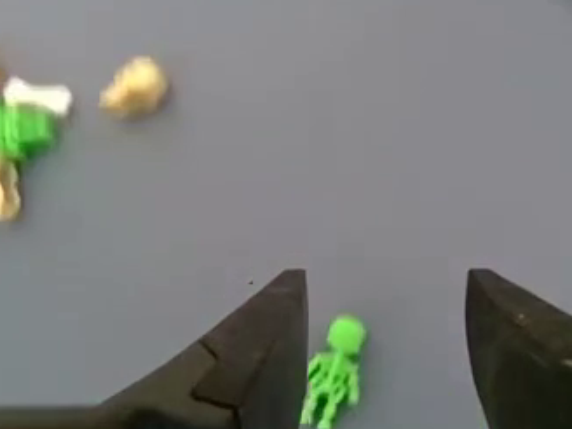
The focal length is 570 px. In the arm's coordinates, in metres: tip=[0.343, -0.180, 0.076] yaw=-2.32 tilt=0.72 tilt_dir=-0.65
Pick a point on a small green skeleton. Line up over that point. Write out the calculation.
Small green skeleton: at (335, 368)
Where the gripper would land: (388, 346)
Gap right in the image ≈ -0.016 m
Gap up in the image ≈ -0.008 m
Image right, in the arm's axes = (cos(yaw), sin(yaw)) = (cos(-2.32), sin(-2.32)) = (-0.681, -0.732)
Image up, in the arm's axes = (-sin(yaw), cos(yaw)) = (0.732, -0.681)
Move = gap right * image right + gap up * image up = -0.016 * (-0.681, -0.732) + (-0.008) * (0.732, -0.681) = (0.005, 0.017) m
Goal = tip + move = (0.343, -0.180) + (0.005, 0.017) = (0.348, -0.163) m
Length of the move = sqrt(0.005^2 + 0.017^2) = 0.018 m
Lined up already (within 0.02 m)? 0.018 < 0.02, so yes
